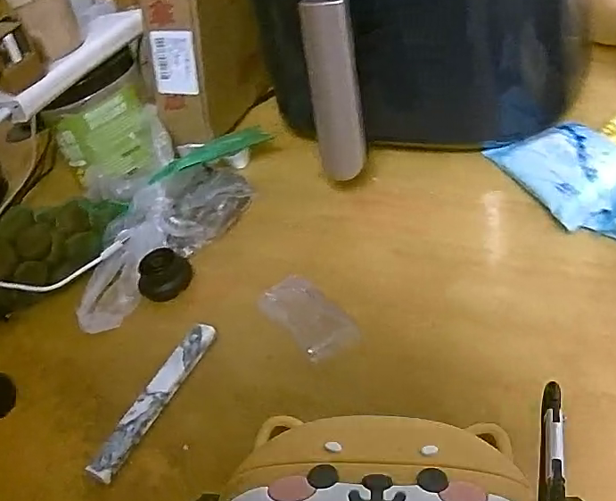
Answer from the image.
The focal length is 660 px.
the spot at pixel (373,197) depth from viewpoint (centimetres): 50.0
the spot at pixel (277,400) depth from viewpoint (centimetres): 37.1
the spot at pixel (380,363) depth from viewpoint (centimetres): 37.3
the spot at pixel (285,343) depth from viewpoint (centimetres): 40.4
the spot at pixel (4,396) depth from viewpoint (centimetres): 26.0
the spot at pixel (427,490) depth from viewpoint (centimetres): 10.3
